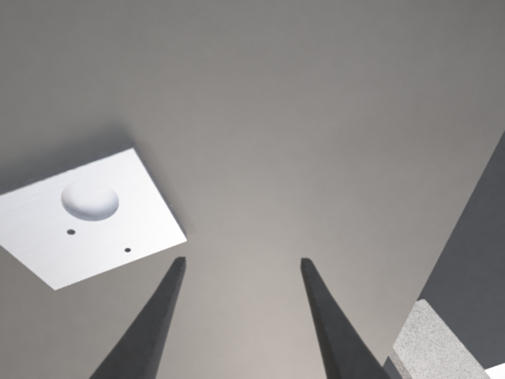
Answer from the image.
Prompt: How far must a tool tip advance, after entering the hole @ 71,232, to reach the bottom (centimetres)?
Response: 0.4

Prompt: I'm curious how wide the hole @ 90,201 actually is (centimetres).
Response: 2.8

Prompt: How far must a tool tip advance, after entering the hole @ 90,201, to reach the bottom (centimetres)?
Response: 0.5

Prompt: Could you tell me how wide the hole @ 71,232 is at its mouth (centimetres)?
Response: 0.4

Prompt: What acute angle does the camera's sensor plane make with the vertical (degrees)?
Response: 53

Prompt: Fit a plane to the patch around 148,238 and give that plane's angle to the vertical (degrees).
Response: 90

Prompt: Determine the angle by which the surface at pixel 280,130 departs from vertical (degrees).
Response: 90

